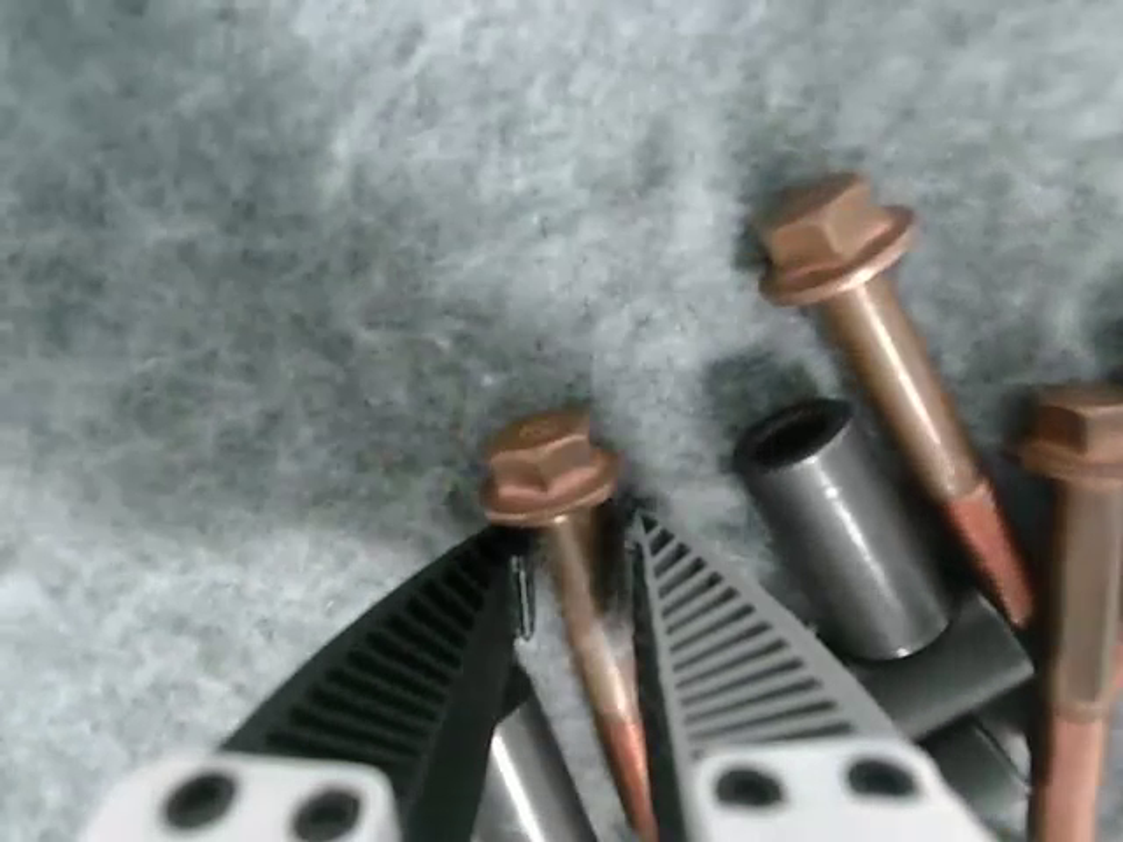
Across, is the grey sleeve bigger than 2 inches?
no
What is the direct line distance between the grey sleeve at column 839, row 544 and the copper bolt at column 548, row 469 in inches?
around 1.7 inches
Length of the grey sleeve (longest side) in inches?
around 1.6 inches
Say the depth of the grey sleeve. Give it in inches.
around 4.4 inches
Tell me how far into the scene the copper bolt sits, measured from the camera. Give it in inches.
around 4.4 inches
